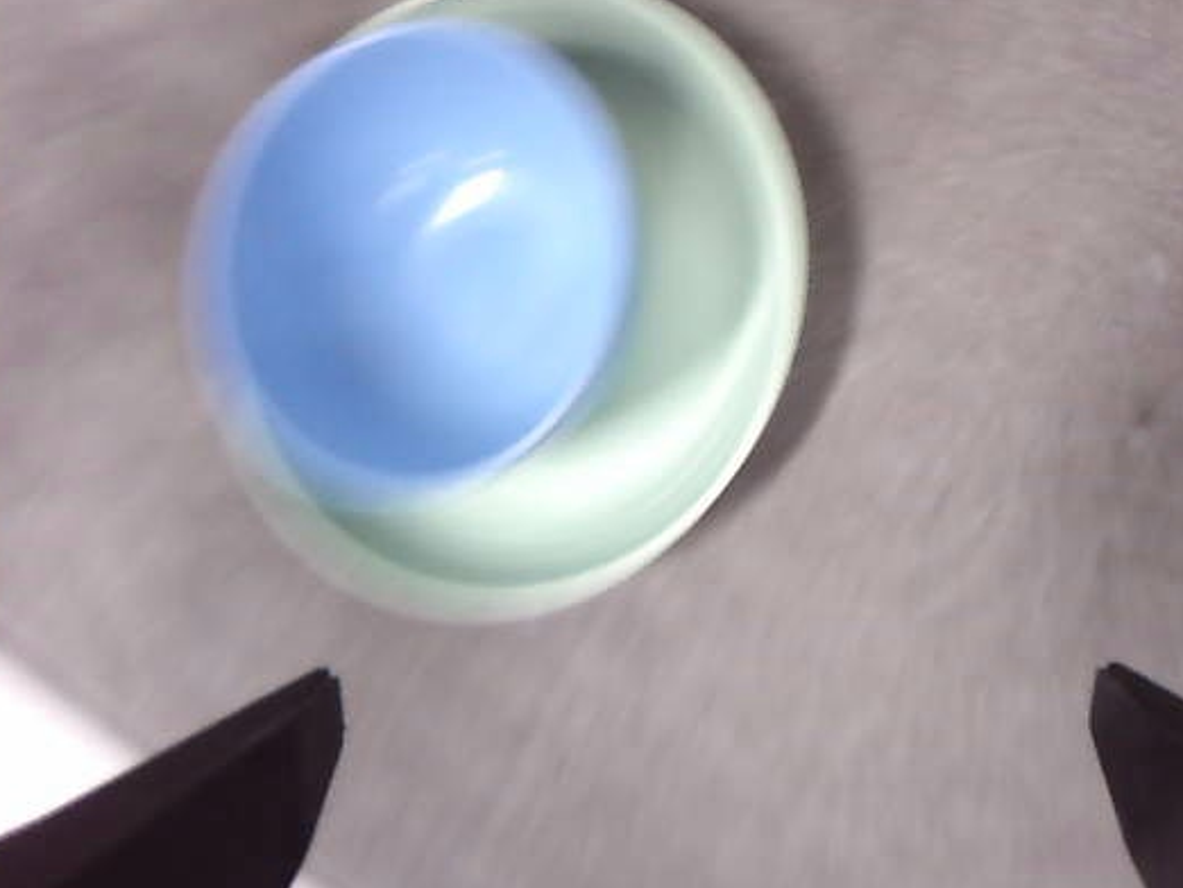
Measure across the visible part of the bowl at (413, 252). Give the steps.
Actual size ≈ 13.0 cm
Edge pixels: (353, 39), (474, 475)
Apparent size = sqrt((474 - 353)^2 + (475 - 39)^2) = 452 px
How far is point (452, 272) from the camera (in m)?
0.335
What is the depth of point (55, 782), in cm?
38.3
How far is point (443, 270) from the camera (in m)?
0.336
